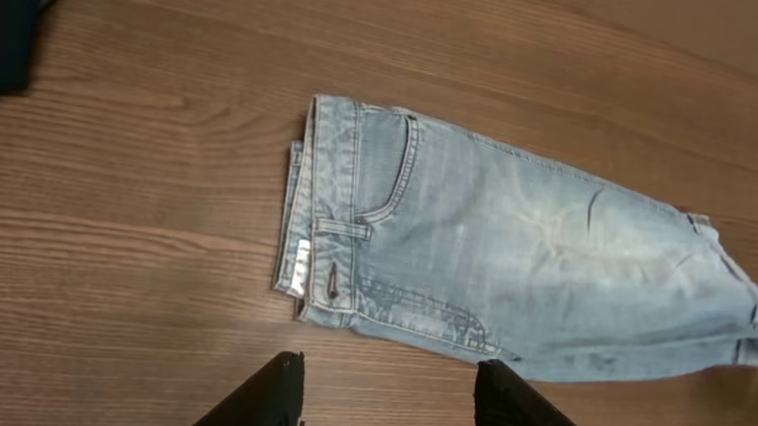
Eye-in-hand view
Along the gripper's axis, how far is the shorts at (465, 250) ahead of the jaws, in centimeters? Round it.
Close to 28 centimeters.
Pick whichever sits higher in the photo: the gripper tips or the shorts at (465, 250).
In the photo, the shorts at (465, 250) appears higher than the gripper tips.
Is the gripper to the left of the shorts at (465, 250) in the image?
yes
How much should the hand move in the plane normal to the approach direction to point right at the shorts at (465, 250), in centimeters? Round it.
Move the gripper 7 centimeters to the right and 12 centimeters down.
